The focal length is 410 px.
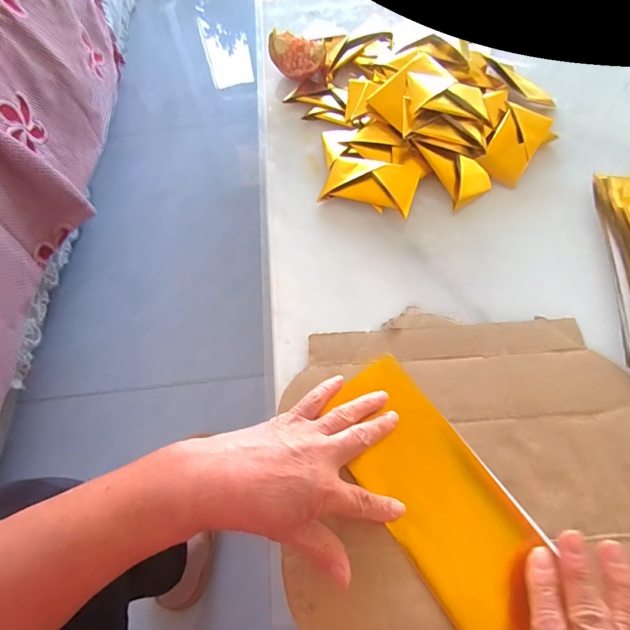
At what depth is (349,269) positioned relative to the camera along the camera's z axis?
433 millimetres

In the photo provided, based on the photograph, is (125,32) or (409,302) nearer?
(409,302)

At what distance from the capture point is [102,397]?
2.683 feet

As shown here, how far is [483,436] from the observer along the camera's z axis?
1.145ft

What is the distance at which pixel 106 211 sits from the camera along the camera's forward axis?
3.439ft

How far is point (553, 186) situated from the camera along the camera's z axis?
463mm

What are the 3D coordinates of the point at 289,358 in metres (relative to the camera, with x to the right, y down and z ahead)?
(-0.024, 0.041, 0.388)

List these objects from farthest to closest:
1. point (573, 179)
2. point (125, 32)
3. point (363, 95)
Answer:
point (125, 32)
point (363, 95)
point (573, 179)

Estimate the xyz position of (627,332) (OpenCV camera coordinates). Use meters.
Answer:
(0.292, 0.016, 0.384)

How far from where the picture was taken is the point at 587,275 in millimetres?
412

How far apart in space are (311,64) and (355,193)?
0.753ft

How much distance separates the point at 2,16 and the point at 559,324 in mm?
1113

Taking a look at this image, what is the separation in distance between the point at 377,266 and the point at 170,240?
75.4cm

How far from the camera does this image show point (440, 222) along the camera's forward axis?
458 millimetres

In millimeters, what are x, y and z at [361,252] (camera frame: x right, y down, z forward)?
(51, -68, 444)

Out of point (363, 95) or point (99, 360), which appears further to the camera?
point (99, 360)

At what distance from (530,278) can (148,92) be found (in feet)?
5.42

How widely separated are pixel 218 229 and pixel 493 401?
33.27 inches

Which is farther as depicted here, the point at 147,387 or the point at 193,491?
the point at 147,387

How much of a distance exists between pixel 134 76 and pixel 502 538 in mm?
1727

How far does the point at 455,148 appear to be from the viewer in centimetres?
47.8

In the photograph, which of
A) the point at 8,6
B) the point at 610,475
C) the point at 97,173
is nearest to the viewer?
the point at 610,475

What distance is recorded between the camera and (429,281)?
0.42 metres
